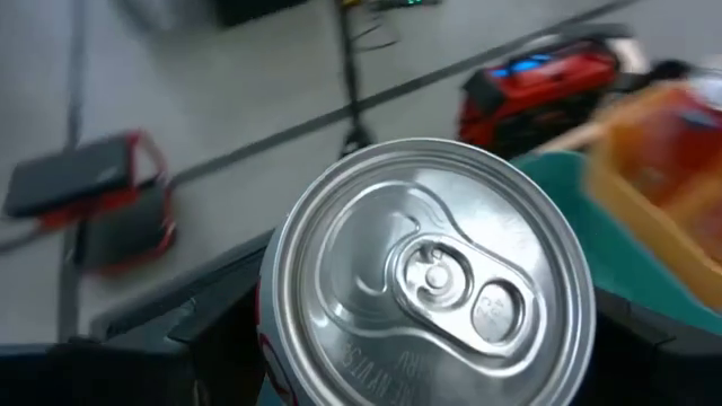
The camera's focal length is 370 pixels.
I need the distance between the fingertips and the silver-grey soda can @ 426,291. Answer in centimeters. Digits only. Answer: 3.7
I need the distance between the fingertips and the dark teal bin @ 630,274. Answer in centimeters. Digits only. Answer: 29.9
